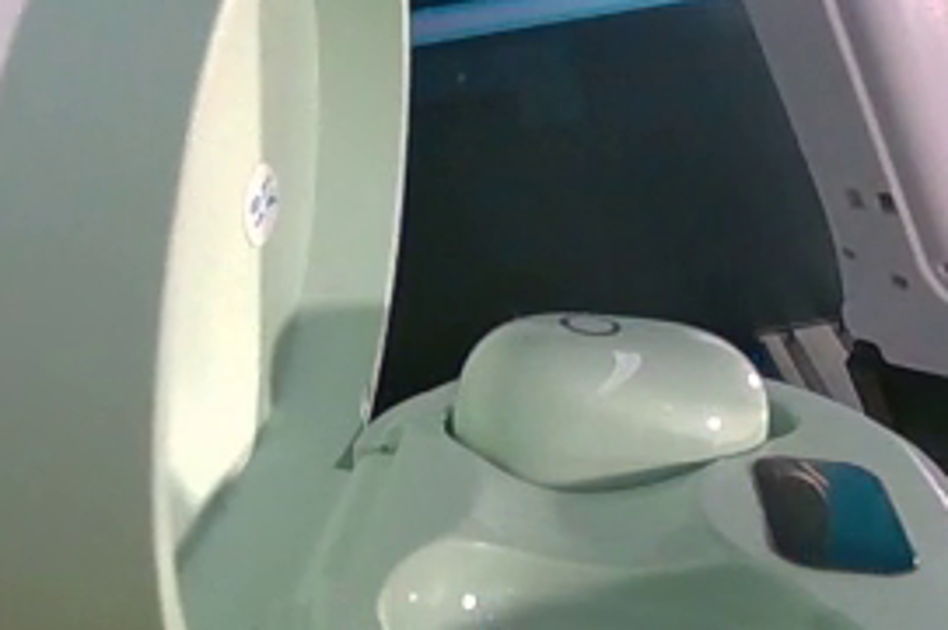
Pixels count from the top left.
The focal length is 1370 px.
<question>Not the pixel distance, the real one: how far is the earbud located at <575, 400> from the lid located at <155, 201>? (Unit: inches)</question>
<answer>1.4</answer>
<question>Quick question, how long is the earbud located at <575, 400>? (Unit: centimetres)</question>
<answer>2.0</answer>
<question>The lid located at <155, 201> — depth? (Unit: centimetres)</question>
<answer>5.5</answer>
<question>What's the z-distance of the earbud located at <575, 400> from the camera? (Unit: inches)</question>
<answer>3.3</answer>
